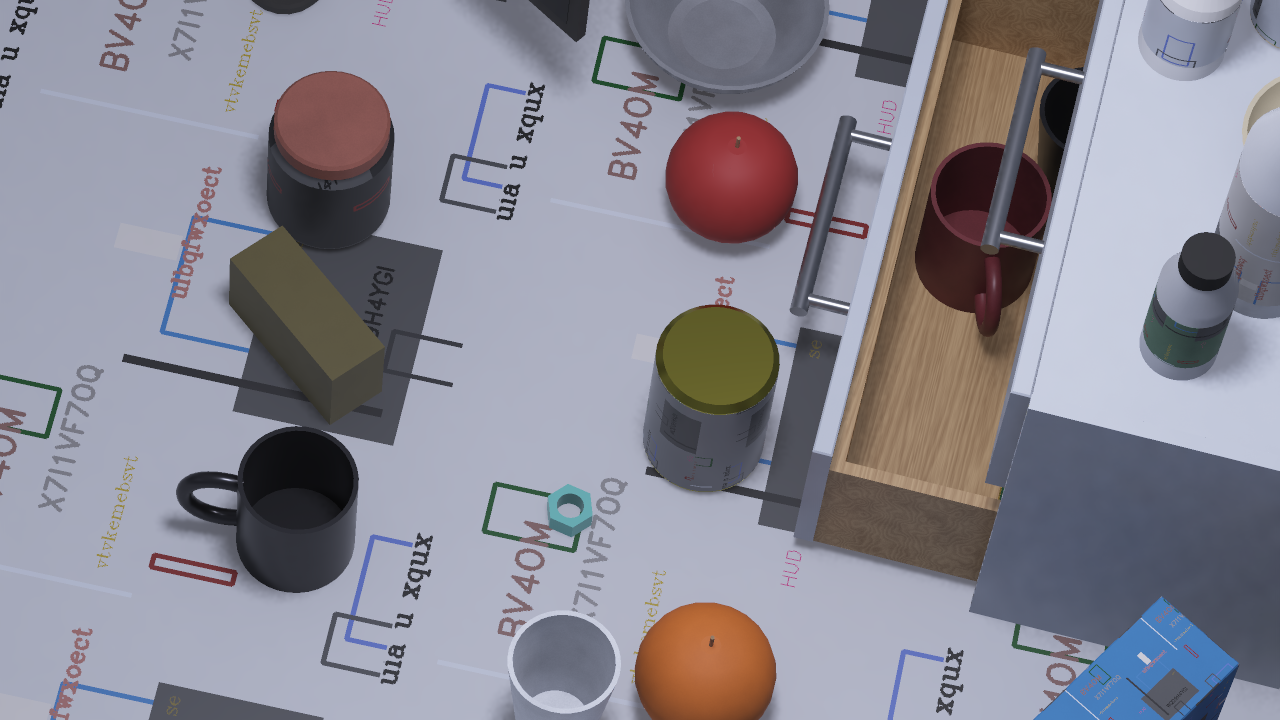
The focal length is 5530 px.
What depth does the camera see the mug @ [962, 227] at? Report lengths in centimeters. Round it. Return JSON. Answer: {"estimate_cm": 344}
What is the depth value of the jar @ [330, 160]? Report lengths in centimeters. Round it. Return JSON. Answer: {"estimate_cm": 333}
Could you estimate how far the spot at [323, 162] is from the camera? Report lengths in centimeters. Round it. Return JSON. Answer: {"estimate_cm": 333}
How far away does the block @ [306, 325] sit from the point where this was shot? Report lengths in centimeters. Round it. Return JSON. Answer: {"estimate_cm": 332}
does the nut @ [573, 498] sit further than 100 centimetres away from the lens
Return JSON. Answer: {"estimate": true}
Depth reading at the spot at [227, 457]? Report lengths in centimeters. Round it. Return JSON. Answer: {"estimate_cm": 334}
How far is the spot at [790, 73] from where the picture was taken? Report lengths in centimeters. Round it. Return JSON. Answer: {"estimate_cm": 345}
